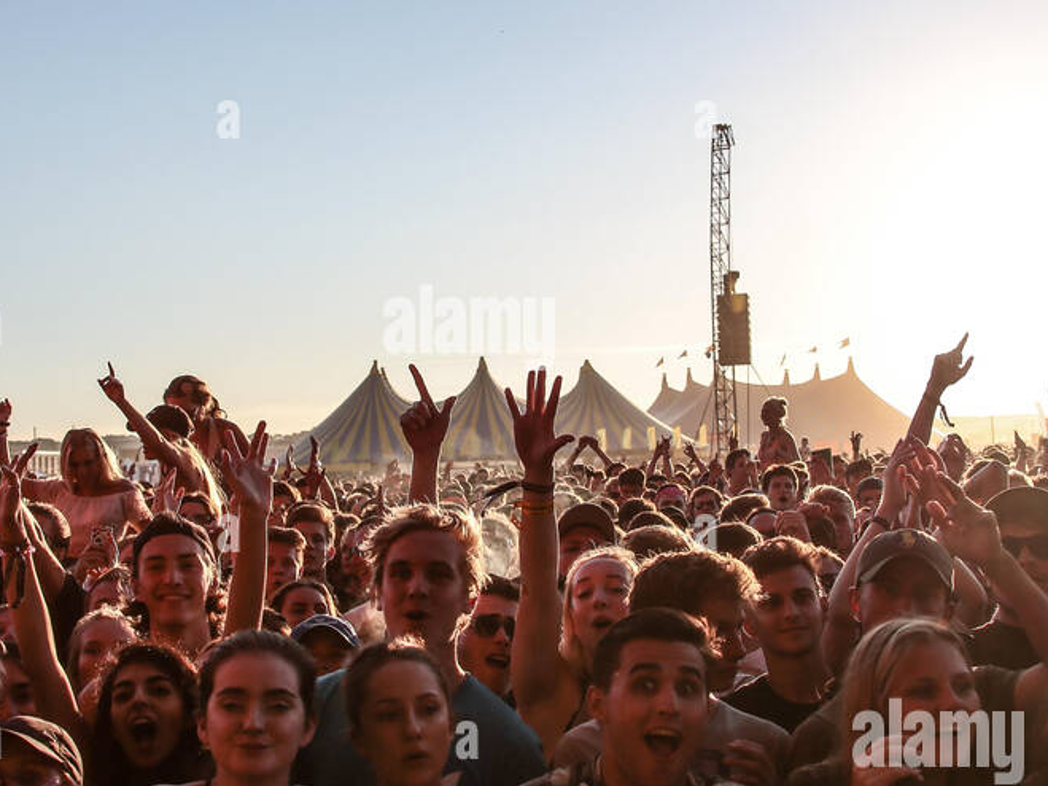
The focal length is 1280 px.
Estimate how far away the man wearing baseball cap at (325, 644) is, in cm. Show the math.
Edges: (308, 616), (347, 666)
True size: about 19.7 cm
Apparent size = sqrt((347 - 308)^2 + (666 - 616)^2) = 63 px
Distance from the camera = focal length * true size / apparent size = 1280 * 19.7 / 63 = 400.3 cm
